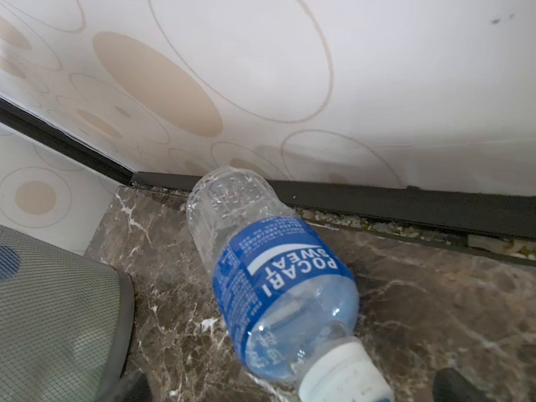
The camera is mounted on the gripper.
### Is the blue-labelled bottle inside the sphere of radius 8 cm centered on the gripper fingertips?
yes

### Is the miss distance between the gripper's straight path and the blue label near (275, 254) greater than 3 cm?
no

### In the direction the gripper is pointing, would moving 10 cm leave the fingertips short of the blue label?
no

